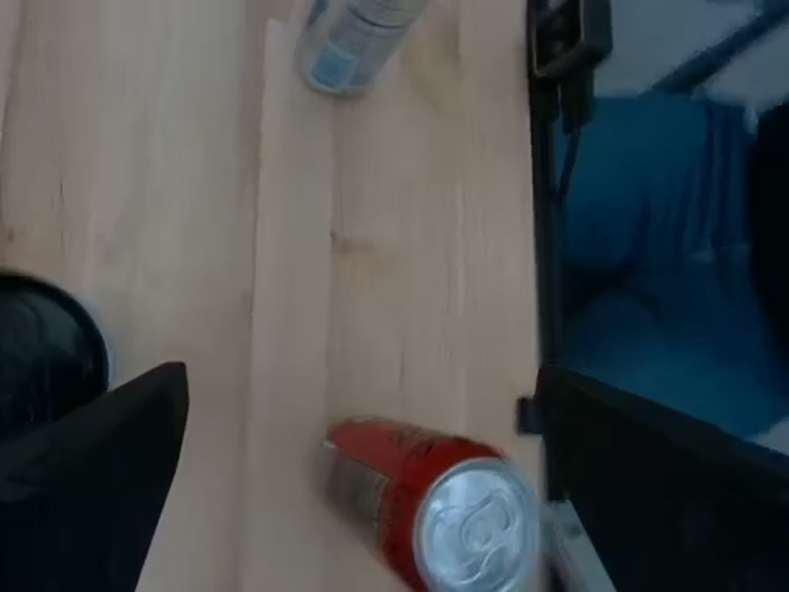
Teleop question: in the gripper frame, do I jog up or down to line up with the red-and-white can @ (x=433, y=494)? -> Move the gripper down.
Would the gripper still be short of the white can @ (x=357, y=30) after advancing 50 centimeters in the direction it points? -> no
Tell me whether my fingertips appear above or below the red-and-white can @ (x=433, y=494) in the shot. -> The fingertips appear above the red-and-white can @ (x=433, y=494) in the shot.
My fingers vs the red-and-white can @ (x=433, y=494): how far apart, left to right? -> Maybe 2.9 centimeters right.
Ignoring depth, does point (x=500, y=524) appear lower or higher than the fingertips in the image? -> Point (x=500, y=524) is lower in the image.
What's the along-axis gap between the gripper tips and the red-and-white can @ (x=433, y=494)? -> Something like 6.4 centimeters.
